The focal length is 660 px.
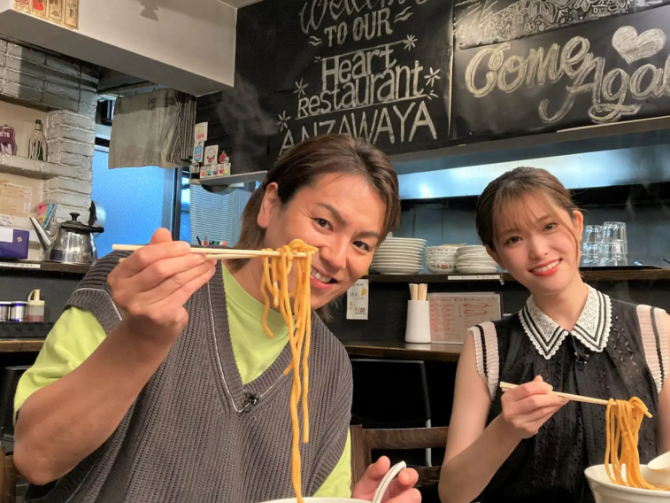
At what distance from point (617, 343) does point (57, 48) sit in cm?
338

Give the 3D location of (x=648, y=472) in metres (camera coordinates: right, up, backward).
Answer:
(0.55, -0.39, -1.11)

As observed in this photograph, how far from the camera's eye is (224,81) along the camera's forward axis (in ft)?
14.2

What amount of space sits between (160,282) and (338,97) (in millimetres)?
3144

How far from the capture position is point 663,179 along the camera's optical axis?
3.48 metres

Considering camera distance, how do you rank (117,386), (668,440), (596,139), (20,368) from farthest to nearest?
(596,139), (20,368), (668,440), (117,386)

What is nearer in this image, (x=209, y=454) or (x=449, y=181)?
(x=209, y=454)

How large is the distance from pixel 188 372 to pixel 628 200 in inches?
124

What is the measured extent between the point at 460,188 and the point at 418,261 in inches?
27.6

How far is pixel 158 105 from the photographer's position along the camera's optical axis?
4830mm

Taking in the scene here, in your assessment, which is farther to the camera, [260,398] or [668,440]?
[668,440]

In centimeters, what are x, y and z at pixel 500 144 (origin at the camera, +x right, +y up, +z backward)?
(82, 53, -320)

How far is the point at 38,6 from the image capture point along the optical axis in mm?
3373

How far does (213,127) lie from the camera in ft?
14.6

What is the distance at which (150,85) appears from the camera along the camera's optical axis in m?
5.11

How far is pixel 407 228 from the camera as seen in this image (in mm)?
4305

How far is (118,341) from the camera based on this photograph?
85cm

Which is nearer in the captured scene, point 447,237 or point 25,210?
point 447,237

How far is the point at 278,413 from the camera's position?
1.18 metres

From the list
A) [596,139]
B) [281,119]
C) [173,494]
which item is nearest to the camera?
[173,494]

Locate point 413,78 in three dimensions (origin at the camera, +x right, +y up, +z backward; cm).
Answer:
(42, 92, -347)

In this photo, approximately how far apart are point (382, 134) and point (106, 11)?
165 cm

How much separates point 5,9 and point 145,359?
3070 mm
